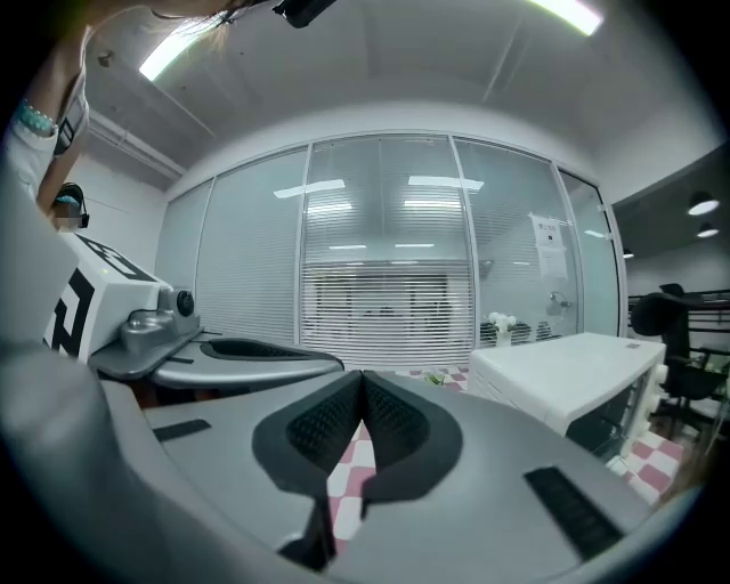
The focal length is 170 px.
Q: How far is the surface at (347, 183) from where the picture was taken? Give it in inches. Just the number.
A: 40.4
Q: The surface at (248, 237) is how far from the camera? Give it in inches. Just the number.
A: 42.6
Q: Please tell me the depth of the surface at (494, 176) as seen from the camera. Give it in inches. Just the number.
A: 36.1
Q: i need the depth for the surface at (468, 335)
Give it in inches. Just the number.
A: 34.5
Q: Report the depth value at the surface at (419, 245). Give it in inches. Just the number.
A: 37.2
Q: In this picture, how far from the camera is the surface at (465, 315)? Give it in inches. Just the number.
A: 34.9
